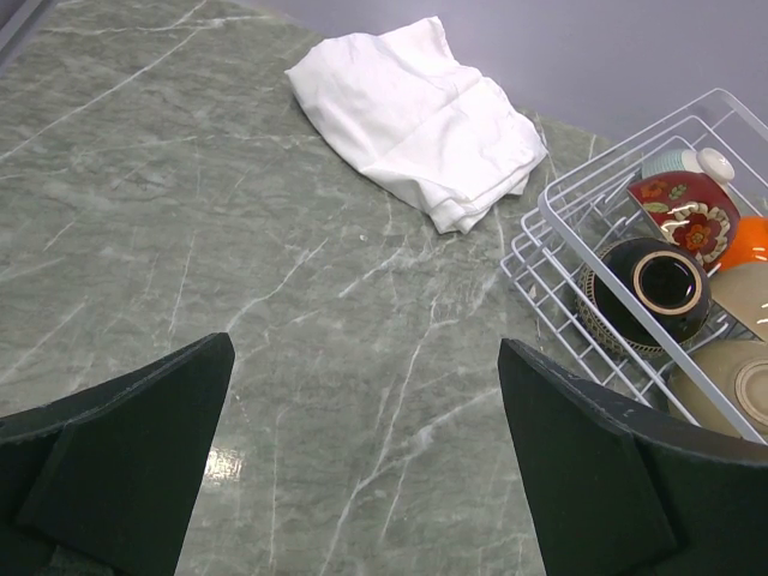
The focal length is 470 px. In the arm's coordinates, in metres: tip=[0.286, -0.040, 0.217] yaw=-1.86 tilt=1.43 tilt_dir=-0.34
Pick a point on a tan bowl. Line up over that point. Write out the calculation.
Tan bowl: at (735, 365)
Where the gripper would land: (272, 465)
Offset right in the image ≈ 0.340 m
Offset up in the image ≈ 0.081 m
Image right, in the arm's axes = (cos(yaw), sin(yaw)) = (cos(-1.86), sin(-1.86)) = (-0.285, -0.958)
Image up, in the arm's axes = (-sin(yaw), cos(yaw)) = (0.958, -0.285)
Move = offset right · image right + offset up · image up = 0.340 · (-0.285, -0.958) + 0.081 · (0.958, -0.285) = (-0.019, -0.349) m
Goal = tip + move = (0.286, -0.040) + (-0.019, -0.349) = (0.267, -0.389) m
Distance to move = √((-0.019)² + (-0.349)²) = 0.350 m
Already lined up (within 0.02 m)? 0.350 ≥ 0.02, so no
